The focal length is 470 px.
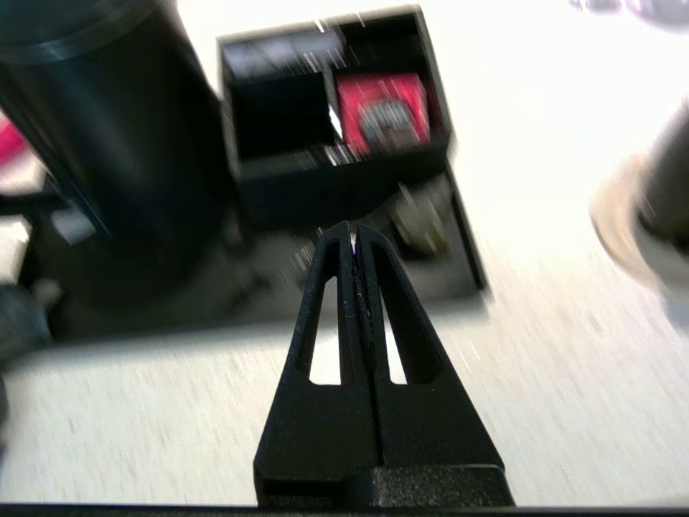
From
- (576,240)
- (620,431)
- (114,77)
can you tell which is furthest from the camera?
(576,240)

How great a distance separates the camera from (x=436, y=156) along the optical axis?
13.81 inches

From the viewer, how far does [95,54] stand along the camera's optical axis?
238mm

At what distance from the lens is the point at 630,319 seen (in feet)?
1.11

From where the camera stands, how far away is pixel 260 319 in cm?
33.9

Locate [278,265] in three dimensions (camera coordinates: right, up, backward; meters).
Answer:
(-0.051, -0.006, -0.360)

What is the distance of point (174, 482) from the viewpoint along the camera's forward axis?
0.965 ft

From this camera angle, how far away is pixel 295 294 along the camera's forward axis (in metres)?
0.35

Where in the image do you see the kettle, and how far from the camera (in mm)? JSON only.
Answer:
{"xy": [90, 129], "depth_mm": 267}

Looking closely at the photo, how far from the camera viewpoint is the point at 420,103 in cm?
36.6

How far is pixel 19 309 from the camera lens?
318 mm

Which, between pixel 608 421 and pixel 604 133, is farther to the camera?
pixel 604 133

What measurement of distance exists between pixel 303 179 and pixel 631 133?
0.945 feet

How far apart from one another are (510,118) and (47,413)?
17.53 inches

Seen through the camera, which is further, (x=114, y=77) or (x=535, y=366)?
(x=535, y=366)

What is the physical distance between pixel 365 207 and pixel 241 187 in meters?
0.10

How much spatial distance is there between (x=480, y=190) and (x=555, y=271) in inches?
3.44

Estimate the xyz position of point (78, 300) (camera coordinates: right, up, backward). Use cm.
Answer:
(-20.8, -3.3, -34.8)
